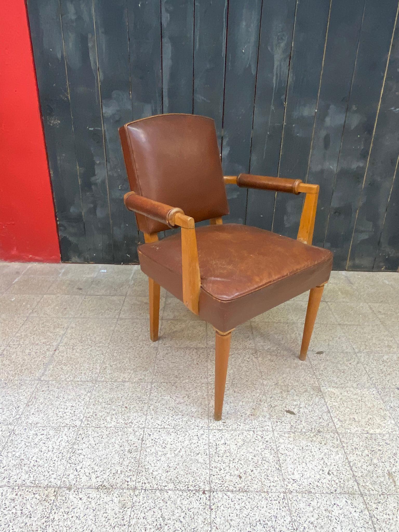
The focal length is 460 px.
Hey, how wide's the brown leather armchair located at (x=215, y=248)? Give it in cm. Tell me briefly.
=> The real-world width of the brown leather armchair located at (x=215, y=248) is close to 59.8 centimeters.
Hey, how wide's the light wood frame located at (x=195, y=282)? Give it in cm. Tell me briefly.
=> The real-world width of the light wood frame located at (x=195, y=282) is close to 59.9 centimeters.
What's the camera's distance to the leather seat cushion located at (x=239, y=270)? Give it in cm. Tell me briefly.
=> The leather seat cushion located at (x=239, y=270) appears at a camera distance of 137.9 centimeters.
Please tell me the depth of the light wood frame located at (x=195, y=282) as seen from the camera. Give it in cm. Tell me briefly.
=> From the lens, the light wood frame located at (x=195, y=282) is about 133.2 centimeters away.
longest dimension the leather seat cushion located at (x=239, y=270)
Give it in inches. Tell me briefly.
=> The longest side of the leather seat cushion located at (x=239, y=270) is approximately 23.2 inches.
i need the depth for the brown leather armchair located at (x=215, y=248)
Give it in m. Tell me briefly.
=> The brown leather armchair located at (x=215, y=248) is at a depth of 1.509 meters.
